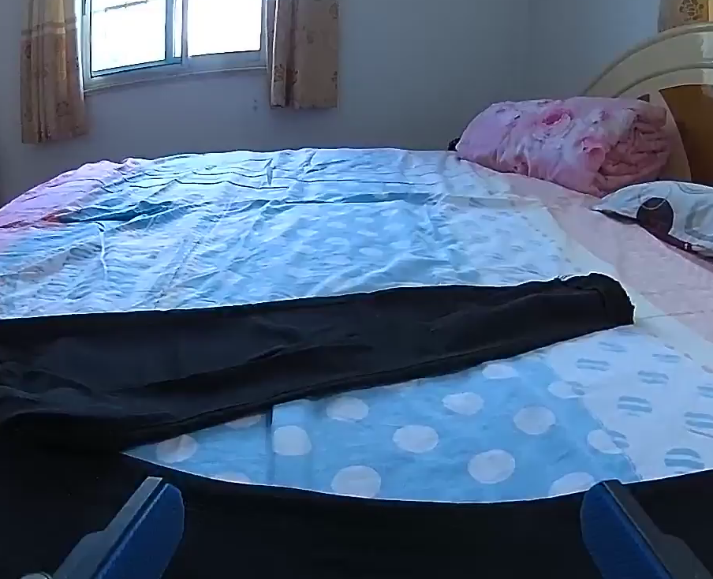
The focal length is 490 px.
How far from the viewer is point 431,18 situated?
2.128 meters

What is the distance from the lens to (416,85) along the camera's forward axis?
7.405 feet

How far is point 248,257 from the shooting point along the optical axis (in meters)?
0.646

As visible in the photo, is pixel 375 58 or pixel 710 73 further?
pixel 375 58

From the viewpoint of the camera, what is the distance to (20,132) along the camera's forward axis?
2.046 m

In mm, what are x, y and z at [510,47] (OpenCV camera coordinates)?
(774, -1275, 2206)

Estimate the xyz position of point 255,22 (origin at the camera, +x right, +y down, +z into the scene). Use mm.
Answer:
(-511, -1351, 2139)

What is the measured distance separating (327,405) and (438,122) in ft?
7.291

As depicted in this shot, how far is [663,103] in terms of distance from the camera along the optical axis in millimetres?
1197

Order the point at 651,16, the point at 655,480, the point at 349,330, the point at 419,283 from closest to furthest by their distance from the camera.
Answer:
the point at 655,480
the point at 349,330
the point at 419,283
the point at 651,16

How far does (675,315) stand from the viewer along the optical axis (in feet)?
1.678

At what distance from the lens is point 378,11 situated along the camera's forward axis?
209.5 cm

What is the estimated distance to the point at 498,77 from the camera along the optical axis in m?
2.262

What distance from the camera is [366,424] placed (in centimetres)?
34.6

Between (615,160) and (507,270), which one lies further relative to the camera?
(615,160)

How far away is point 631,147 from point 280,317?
1.083 meters

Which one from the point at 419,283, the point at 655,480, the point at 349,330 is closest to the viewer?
the point at 655,480

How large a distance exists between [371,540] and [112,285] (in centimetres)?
49.5

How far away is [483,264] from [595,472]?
398 mm

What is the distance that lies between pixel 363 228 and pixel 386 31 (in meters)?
1.819

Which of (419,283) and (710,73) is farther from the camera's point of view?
(710,73)

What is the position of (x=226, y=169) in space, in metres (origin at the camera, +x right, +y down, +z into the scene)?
(-0.344, -0.324, 1.234)

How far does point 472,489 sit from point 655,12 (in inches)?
66.56
